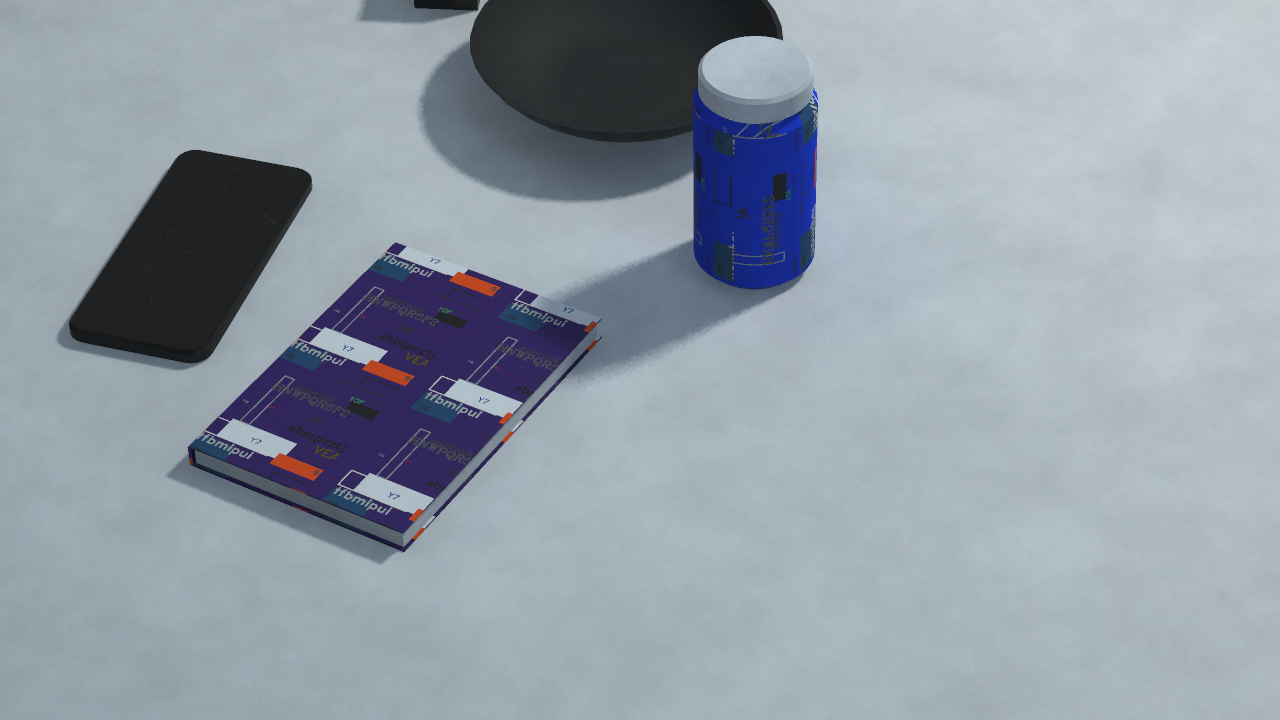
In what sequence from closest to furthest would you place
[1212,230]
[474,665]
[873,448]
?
[474,665]
[873,448]
[1212,230]

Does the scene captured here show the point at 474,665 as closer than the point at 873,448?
Yes

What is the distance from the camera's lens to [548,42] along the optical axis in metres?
2.064

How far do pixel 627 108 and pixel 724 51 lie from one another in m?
0.169

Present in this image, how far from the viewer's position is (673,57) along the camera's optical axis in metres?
2.058

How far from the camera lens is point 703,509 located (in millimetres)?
1786

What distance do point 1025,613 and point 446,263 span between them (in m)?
0.368

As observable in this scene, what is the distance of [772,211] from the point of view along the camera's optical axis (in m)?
1.873

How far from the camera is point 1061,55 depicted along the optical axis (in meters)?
2.062

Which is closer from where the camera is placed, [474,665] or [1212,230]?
[474,665]

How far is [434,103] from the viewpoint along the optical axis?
2.036 m

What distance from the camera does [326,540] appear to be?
1.773 metres

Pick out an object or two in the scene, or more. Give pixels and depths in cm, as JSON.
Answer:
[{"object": "jar", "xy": [754, 162], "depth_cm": 185.1}, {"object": "book", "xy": [396, 395], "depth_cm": 183.3}]

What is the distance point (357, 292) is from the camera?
189.4cm

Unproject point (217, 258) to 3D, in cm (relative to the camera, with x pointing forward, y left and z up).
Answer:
(192.3, 21.6, 5.2)

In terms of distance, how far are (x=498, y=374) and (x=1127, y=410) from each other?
308mm

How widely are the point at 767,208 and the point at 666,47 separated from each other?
22.3cm

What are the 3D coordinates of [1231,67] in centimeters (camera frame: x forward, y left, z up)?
(205.2, -32.2, 15.9)
